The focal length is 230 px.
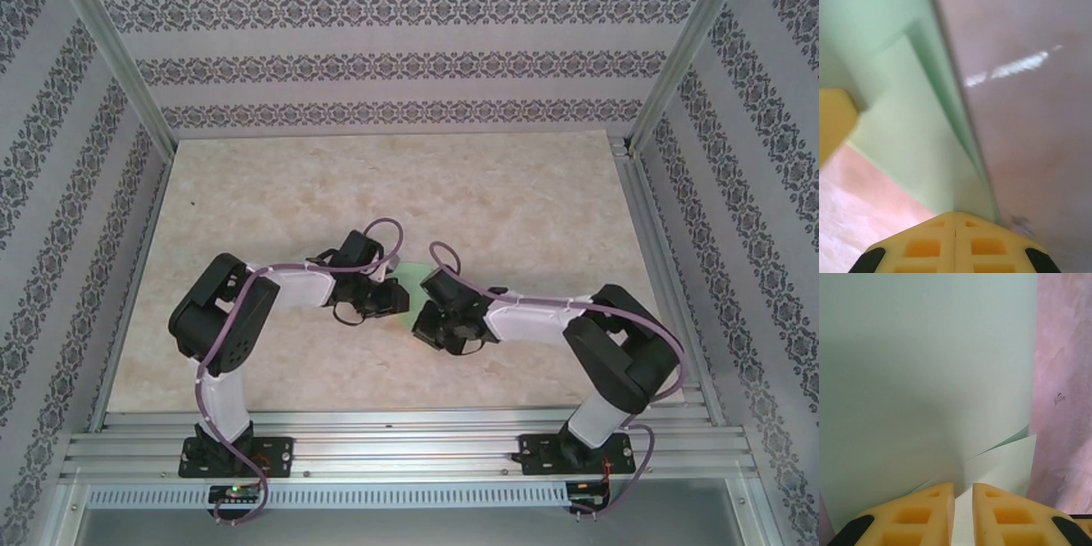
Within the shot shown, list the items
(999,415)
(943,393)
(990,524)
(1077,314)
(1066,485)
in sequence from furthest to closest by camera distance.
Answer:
(1066,485)
(1077,314)
(999,415)
(943,393)
(990,524)

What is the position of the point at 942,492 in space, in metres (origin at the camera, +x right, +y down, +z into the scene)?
(-0.005, 0.029, 0.079)

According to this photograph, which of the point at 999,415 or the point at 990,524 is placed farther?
the point at 999,415

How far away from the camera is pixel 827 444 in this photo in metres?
0.06

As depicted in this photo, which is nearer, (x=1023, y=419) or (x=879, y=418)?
(x=879, y=418)

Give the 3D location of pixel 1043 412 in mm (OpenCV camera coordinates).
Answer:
(51, 2, 130)

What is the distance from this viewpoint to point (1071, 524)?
0.06 m

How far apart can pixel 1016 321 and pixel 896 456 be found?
75mm

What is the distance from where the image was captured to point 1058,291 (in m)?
0.11

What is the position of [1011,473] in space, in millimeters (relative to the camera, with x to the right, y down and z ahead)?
(31, 35, 122)

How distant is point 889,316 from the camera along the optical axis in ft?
0.21

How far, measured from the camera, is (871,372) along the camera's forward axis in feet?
0.21

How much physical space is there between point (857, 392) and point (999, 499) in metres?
0.06

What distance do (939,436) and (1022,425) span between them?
0.177 feet

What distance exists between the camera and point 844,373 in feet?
0.20

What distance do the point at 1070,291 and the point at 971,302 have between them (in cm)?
7.5

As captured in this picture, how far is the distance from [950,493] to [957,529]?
0.04m

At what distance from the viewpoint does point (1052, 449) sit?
14.8 cm

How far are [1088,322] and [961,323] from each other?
0.357 ft

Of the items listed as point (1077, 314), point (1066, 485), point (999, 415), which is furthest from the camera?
point (1066, 485)

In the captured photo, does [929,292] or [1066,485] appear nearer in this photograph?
[929,292]

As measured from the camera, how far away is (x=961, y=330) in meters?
0.08

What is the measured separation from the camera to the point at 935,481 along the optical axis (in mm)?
88
